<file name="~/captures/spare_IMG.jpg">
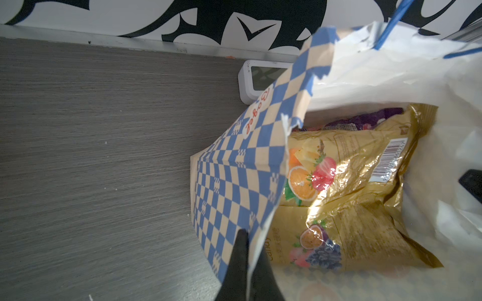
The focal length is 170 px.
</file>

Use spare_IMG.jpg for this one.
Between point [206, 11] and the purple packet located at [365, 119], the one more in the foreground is the purple packet located at [365, 119].
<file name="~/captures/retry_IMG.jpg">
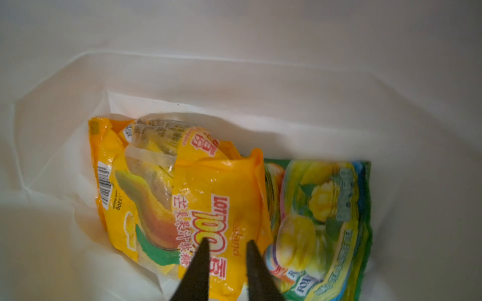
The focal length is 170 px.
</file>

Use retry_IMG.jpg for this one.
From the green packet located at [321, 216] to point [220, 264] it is 9 cm.
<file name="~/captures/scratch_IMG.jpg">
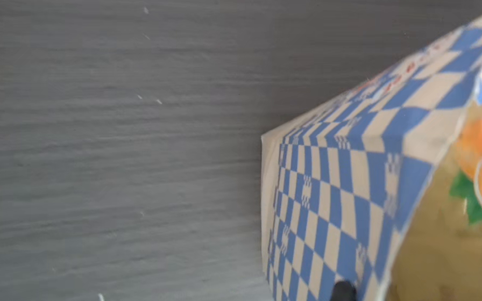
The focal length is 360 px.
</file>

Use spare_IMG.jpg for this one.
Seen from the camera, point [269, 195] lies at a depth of 8 cm.
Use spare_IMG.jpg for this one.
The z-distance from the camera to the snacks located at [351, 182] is 19 cm.
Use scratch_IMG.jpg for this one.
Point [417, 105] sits 7 cm from the camera.
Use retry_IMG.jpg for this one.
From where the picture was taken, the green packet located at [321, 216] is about 13 cm away.
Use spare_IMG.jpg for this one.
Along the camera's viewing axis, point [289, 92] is 8 cm out.
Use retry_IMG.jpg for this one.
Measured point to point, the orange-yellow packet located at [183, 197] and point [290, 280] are 10 cm apart.
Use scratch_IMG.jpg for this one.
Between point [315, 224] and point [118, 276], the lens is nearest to point [315, 224].
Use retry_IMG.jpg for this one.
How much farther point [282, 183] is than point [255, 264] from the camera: 6 cm.
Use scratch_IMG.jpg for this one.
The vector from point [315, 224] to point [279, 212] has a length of 6 cm.
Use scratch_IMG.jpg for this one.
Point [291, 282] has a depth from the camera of 14 cm.
